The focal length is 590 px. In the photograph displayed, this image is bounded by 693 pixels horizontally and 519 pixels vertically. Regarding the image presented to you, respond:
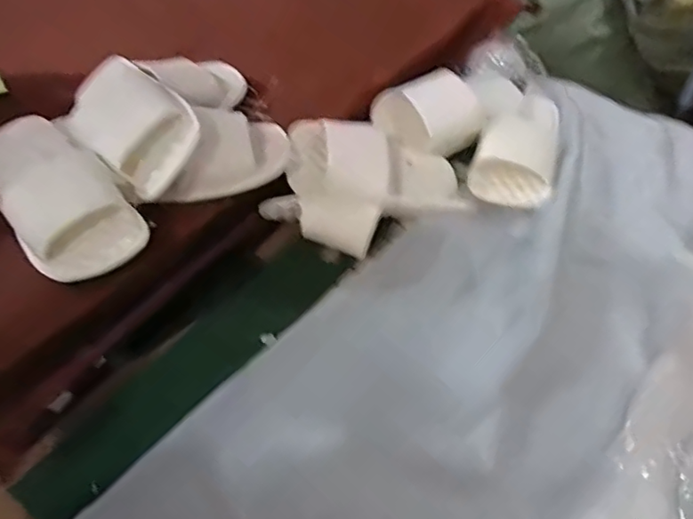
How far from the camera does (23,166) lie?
559 mm

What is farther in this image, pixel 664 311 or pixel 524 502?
pixel 664 311

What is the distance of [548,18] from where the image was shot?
2.037 m

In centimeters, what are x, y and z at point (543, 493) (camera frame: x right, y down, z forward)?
(16.7, 19.9, 50.4)

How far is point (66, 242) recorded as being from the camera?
0.516 m

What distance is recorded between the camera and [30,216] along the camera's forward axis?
51.3 centimetres

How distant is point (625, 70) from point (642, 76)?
0.059m

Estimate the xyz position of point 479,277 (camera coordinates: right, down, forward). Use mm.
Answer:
(148, 20, 658)

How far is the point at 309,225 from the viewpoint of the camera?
626 mm

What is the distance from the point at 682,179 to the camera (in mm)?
801

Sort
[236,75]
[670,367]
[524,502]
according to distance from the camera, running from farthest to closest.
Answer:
[236,75]
[670,367]
[524,502]

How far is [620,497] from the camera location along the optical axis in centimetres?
48.1

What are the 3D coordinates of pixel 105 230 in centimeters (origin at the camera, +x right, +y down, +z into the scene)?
(-21.6, -2.6, 52.4)

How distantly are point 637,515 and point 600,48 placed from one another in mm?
1952

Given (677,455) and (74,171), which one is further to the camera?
(74,171)

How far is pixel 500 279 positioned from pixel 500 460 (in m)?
0.207

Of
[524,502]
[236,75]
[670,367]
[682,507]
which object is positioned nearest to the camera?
[682,507]

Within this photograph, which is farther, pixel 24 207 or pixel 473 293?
pixel 473 293

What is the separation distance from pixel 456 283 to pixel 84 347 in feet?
1.253

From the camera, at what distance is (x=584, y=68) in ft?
6.926

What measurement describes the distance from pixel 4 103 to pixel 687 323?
828 mm

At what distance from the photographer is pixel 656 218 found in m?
0.751

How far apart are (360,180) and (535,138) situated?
0.294 m
